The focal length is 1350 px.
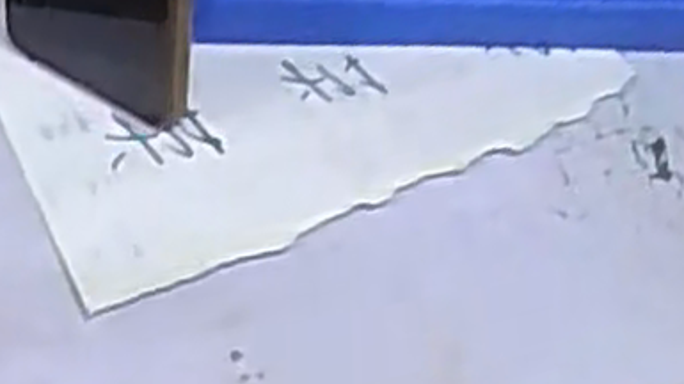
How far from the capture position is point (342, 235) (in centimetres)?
42.2

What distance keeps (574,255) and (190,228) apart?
0.391 ft

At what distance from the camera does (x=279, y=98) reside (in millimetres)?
468

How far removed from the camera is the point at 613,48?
48.0cm

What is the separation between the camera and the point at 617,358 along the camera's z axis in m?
0.39

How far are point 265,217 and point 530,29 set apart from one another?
0.420 feet

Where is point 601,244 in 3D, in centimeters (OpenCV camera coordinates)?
(8.2, 1.7, 42.3)

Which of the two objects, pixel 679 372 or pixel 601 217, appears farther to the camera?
pixel 601 217

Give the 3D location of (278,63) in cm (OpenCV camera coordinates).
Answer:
(-2.3, -4.6, 47.8)

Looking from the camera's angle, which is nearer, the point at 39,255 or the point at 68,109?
the point at 39,255

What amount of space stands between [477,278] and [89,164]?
133mm

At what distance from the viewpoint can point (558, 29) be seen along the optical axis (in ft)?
1.58

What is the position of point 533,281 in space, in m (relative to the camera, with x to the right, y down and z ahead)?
(0.058, 0.027, 0.410)

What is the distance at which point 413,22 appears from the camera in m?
0.48

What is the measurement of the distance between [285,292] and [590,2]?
16.2 cm

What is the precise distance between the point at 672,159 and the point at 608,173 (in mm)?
24

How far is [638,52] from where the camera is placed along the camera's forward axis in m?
0.48

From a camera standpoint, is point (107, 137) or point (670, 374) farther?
point (107, 137)

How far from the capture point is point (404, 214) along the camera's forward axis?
430mm

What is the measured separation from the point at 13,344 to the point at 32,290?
0.02m

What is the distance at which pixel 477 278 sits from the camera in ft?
1.35
